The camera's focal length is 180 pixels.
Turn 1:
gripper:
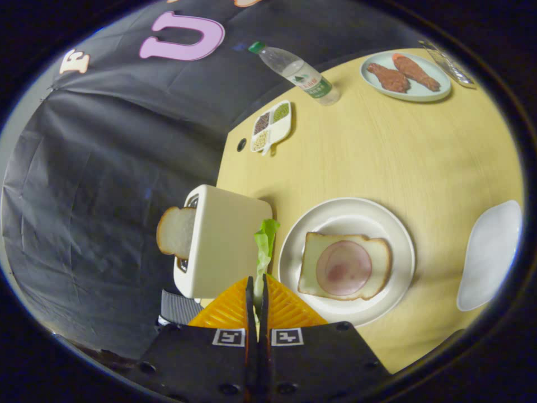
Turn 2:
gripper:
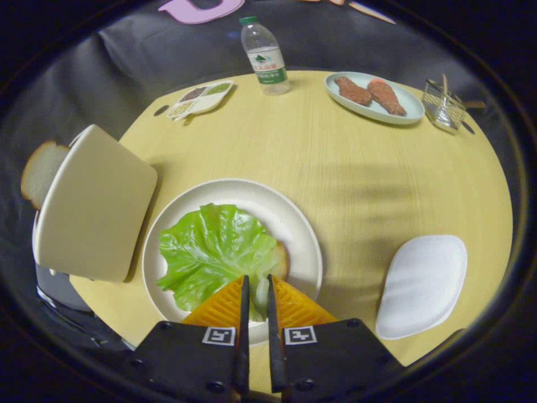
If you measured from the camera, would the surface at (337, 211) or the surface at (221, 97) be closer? surface at (337, 211)
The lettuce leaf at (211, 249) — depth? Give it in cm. 16.9
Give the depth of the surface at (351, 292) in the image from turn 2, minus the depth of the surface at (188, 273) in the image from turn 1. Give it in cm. -9.0
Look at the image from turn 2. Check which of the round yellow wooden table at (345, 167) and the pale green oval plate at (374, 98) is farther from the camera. pale green oval plate
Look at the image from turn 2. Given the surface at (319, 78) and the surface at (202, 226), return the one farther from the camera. surface at (319, 78)
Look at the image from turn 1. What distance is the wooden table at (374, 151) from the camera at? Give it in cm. 25.3
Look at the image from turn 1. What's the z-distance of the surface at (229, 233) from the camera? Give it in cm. 29.7
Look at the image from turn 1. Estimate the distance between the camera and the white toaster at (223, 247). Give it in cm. 28.4
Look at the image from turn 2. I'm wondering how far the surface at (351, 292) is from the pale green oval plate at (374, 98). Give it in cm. 38.0
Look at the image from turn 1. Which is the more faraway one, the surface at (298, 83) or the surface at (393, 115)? surface at (298, 83)
